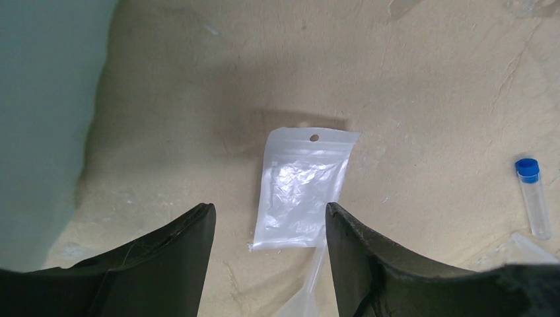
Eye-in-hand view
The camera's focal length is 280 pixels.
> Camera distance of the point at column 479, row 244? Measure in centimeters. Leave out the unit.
24.6
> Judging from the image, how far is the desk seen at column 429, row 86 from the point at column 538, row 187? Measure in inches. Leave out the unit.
5.5
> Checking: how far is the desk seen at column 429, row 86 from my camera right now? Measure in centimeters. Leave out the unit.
18.8
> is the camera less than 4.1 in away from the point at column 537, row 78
nope
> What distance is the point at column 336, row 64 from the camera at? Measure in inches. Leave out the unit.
6.9
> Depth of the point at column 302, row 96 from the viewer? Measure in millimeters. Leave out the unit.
179
